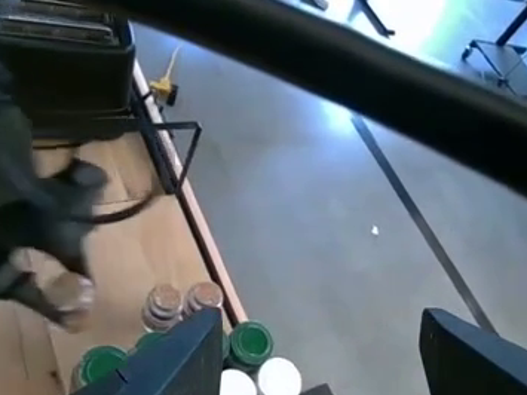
Question: To guard the green-lidded jar at x=251, y=340 against a sideways collision with the small jar at x=162, y=302, on which side of the green-lidded jar at x=251, y=340 should a bumper go, left or right?
Options: right | left
Answer: left

Question: Drag the small jar at x=162, y=302 horizontally toward the nearest side edge of the frame. Which of its sides is at the front, left or right?
Options: left | right
Answer: left

